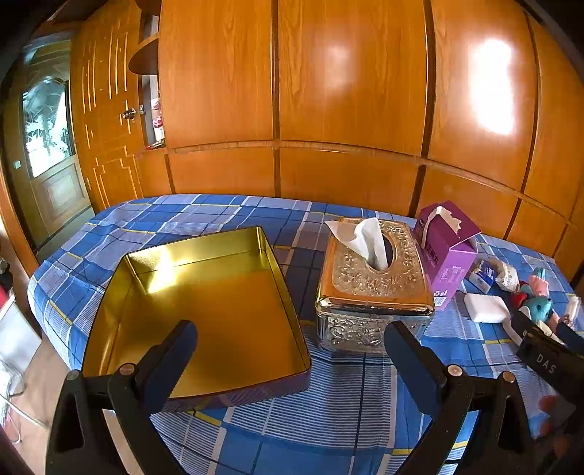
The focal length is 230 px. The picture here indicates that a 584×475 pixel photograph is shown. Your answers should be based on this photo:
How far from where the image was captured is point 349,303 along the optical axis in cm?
19.4

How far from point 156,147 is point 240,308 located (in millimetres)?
700

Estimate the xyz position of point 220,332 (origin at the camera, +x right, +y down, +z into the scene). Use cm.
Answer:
(-9.2, 10.3, 27.6)

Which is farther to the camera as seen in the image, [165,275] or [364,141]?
[364,141]

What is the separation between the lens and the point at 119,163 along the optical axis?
3.540 feet

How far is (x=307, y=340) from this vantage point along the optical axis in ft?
0.864

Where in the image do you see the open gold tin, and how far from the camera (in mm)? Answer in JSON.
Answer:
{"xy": [204, 314], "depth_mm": 299}

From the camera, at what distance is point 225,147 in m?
0.567

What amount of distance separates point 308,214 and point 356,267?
326 millimetres

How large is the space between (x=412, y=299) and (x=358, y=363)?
10.6 centimetres

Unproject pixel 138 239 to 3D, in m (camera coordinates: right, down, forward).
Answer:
(-0.382, -0.040, 0.471)

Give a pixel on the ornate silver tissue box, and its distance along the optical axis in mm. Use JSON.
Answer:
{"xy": [372, 289], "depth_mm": 197}

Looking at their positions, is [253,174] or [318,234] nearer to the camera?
[318,234]

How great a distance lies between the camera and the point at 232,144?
21.96 inches

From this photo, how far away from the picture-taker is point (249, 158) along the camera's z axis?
22.62 inches

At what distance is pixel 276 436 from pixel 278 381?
7.1 centimetres

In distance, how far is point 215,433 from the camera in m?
0.169

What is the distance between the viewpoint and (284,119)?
49.0cm
